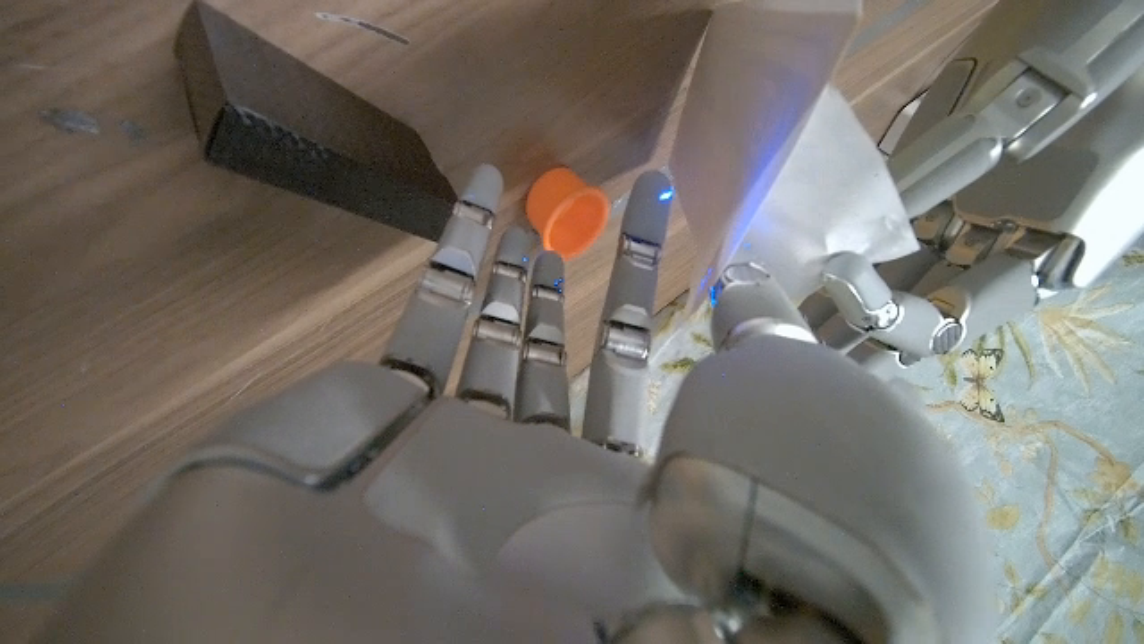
How far should the jaws open to grab the orange cup?
6.1 cm
What's the depth of the orange cup in this frame?
27.8 cm
